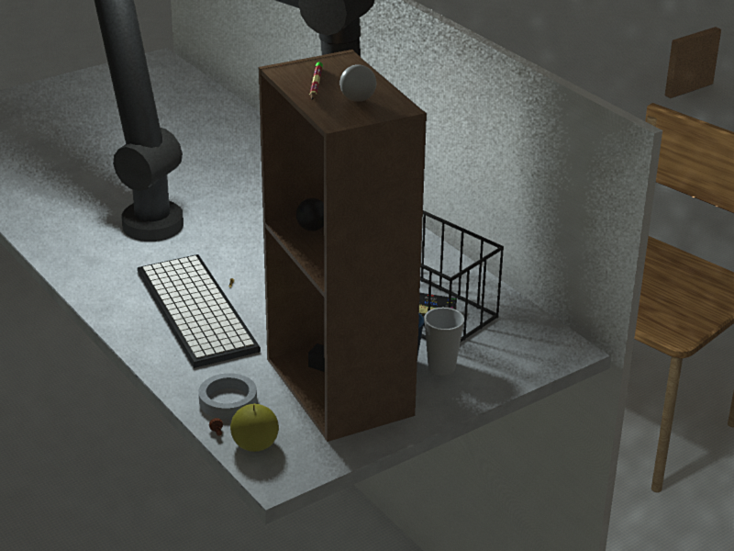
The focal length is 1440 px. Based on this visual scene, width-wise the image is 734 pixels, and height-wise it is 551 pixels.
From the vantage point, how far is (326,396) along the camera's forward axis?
2.42 meters

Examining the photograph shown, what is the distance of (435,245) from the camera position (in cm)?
302.0

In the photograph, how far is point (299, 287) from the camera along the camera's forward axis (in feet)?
8.55

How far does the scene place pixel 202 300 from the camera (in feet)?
9.19

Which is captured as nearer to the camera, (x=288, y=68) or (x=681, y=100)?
(x=288, y=68)

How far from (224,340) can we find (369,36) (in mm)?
792

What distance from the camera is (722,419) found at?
13.298 ft

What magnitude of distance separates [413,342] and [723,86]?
3843 mm

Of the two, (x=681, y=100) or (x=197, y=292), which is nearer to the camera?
(x=197, y=292)

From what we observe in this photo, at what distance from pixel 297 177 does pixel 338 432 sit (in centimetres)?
44.1

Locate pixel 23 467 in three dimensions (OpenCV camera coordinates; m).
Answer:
(-0.913, 0.511, 3.838)

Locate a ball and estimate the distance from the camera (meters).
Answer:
(358, 83), 2.212 meters

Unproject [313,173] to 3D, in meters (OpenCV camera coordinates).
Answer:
(-0.093, -0.177, 2.495)

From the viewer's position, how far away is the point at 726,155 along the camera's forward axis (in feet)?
12.13

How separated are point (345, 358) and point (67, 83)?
1.60 meters

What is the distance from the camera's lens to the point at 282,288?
2.59 meters

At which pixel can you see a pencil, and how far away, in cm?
[316,80], 229.0 cm

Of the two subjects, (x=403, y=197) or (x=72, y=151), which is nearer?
(x=403, y=197)

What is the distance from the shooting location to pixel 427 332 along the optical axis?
2.60 m
